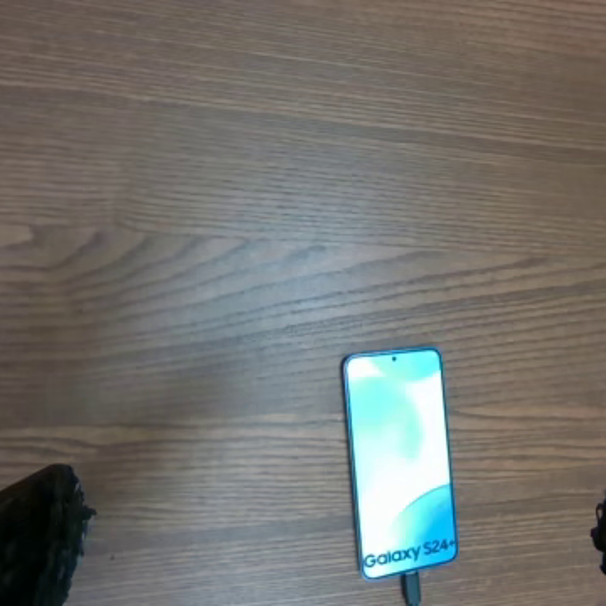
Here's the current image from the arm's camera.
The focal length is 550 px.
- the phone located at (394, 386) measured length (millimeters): 159
